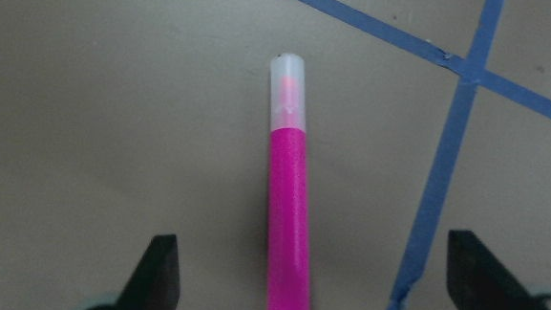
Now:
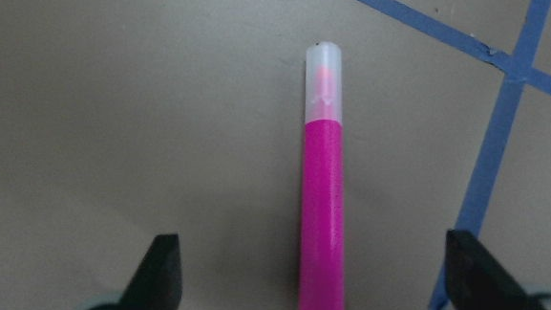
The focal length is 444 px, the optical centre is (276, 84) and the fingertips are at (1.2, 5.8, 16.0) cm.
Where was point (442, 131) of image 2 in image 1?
[401, 133]
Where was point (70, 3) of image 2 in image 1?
[41, 22]
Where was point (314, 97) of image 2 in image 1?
[278, 106]
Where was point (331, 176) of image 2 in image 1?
[296, 182]
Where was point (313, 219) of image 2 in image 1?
[279, 224]
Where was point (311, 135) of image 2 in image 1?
[276, 143]
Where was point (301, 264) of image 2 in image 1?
[269, 260]
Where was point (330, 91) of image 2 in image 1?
[294, 100]
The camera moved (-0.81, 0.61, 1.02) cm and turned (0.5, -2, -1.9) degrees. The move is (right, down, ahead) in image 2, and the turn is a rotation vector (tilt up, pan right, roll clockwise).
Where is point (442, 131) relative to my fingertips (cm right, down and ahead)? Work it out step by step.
Same point in image 1: (401, 133)
Lens distortion: small
With the camera's turn undone = (401, 133) rotated by (-0.5, 2, 1.9) degrees = (416, 142)
Disparity in x = 416 - 442 = -26 px
Pixels from centre = 416 - 276 = 140 px
Depth = (focal length · move right - pixels from centre · move ahead) / disparity = (444 · (-0.81) - 140 · 1.02) / (-26) = (-359.64 - 142.8) / (-26) = -502.44 / (-26) = 19.3 cm
Right of the camera = (x - centre x) · depth / focal length = (442 - 276) · 19.3 / 444 = 7.2 cm
Down from the camera = (y - centre y) · depth / focal length = (131 - 84) · 19.3 / 444 = 2.0 cm
From the fingertips = (right, down, depth) - fingertips = (7.2, 2.0, 19.3) - (1.2, 5.8, 16.0) = (6.0, -3.8, 3.3) cm
Would the fingertips close on that exact spot? no
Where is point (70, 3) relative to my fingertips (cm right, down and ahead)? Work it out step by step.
Same point in image 1: (41, 22)
Lens distortion: small
With the camera's turn undone = (41, 22) rotated by (-0.5, 2, 1.9) degrees = (63, 20)
Disparity in y = 20 - 3 = 17 px
Pixels from centre = 20 - 84 = -64 px
Depth = (focal length · move down - pixels from centre · move ahead) / disparity = (444 · 0.61 - (-64) · 1.02) / 17 = (270.84 - (-65.28)) / 17 = 336.12 / 17 = 19.8 cm
Right of the camera = (x - centre x) · depth / focal length = (70 - 276) · 19.8 / 444 = -9.2 cm
Down from the camera = (y - centre y) · depth / focal length = (3 - 84) · 19.8 / 444 = -3.6 cm
From the fingertips = (right, down, depth) - fingertips = (-9.2, -3.6, 19.8) - (1.2, 5.8, 16.0) = (-10.4, -9.4, 3.8) cm
Would the fingertips close on that exact spot? no
